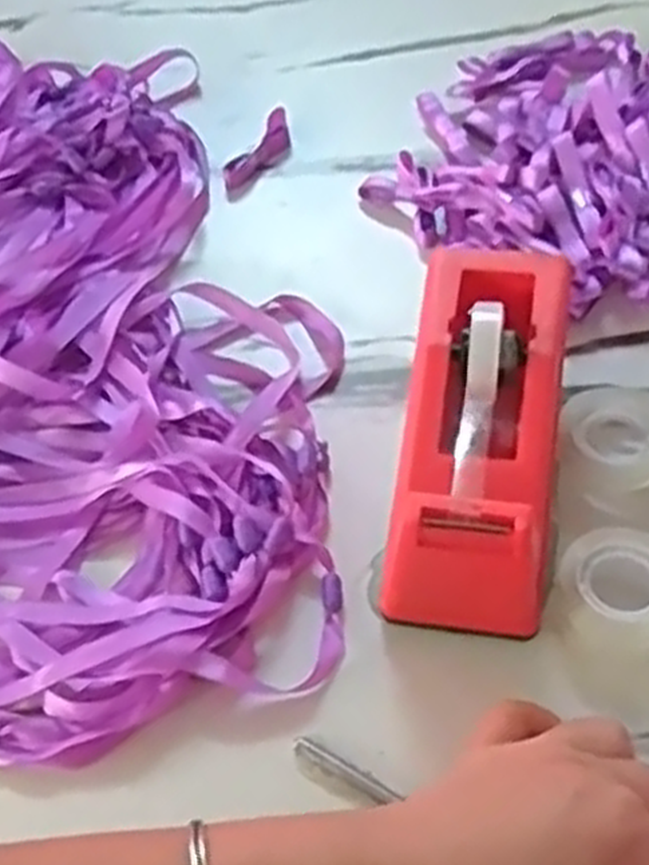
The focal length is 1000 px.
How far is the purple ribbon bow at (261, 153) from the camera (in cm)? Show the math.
Edge pixels: (288, 123), (226, 194)
Actual span ~ 5.3 cm
Span in pixels = sqrt((288 - 226)**2 + (194 - 123)**2) = 94 px
Depth = focal length * actual span / span in pixels = 1000 * 5.3 / 94 = 56.4 cm
